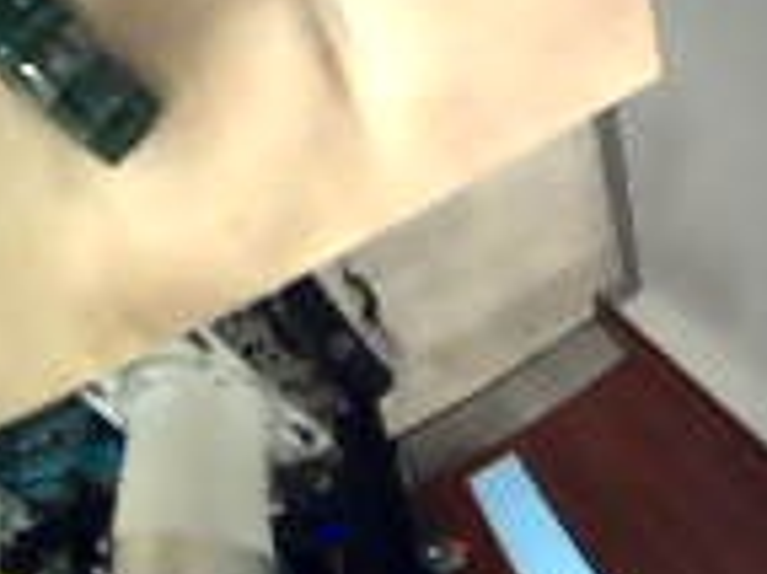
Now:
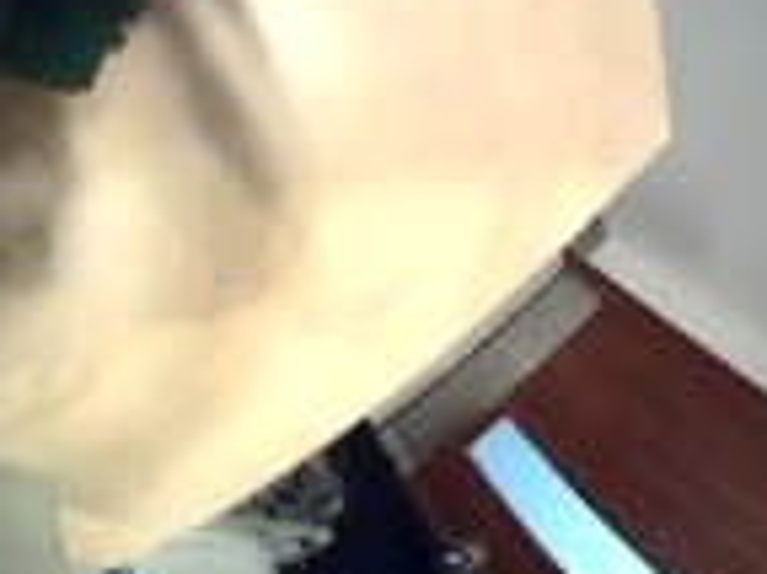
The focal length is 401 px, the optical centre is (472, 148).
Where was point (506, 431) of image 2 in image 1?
[511, 469]
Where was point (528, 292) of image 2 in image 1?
[551, 332]
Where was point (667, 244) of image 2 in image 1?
[701, 300]
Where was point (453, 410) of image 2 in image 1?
[458, 439]
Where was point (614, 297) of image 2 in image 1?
[642, 352]
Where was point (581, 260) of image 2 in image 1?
[612, 308]
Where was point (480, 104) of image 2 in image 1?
out of view
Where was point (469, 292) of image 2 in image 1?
[503, 130]
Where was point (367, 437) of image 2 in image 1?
[374, 424]
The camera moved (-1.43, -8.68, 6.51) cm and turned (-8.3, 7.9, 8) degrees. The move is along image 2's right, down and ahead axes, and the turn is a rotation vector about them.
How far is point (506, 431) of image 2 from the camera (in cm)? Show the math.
Same point in image 1: (511, 469)
Lens distortion: too large to triangulate
Depth ≈ 116.5 cm
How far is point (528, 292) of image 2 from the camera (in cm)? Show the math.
Same point in image 1: (551, 332)
Lens distortion: too large to triangulate
Depth ≈ 146.7 cm
